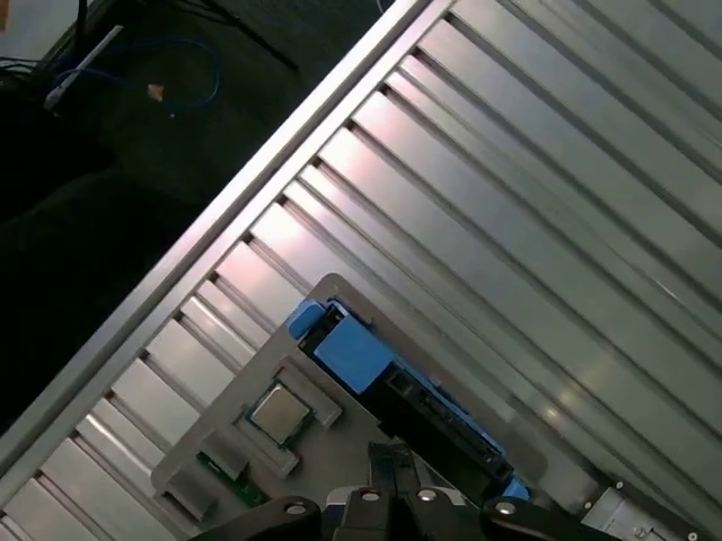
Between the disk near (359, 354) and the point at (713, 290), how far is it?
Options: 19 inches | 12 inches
12 inches

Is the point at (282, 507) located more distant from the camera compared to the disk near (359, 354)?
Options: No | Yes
No

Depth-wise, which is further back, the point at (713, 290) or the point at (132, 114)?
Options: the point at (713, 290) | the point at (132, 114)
the point at (132, 114)

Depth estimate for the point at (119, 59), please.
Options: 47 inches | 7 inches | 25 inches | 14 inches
47 inches

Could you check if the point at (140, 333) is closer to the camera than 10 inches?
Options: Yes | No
No

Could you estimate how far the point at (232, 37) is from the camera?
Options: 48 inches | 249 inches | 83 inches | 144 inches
48 inches

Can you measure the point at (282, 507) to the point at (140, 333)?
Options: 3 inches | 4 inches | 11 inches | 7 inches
11 inches

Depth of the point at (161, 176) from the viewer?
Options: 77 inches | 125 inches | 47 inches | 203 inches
47 inches

